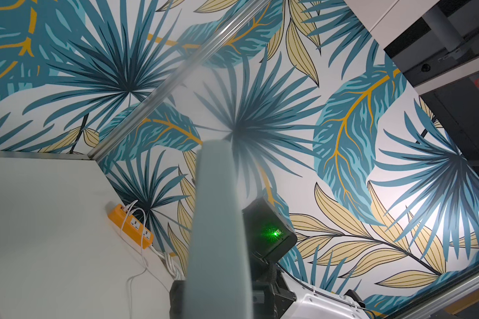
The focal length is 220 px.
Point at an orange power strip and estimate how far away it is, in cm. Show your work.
Location: (134, 228)
Edge pixels: (114, 208), (149, 246)
Apparent size = √((149 − 114)² + (246 − 208)²) = 52 px
Physical size ≈ 16.1 cm
Distance from the camera = focal length × physical size / apparent size = 220 × 16.1 / 52 = 68.1 cm
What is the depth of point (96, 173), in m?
0.743
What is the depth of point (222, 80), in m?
0.742
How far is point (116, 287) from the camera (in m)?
0.538
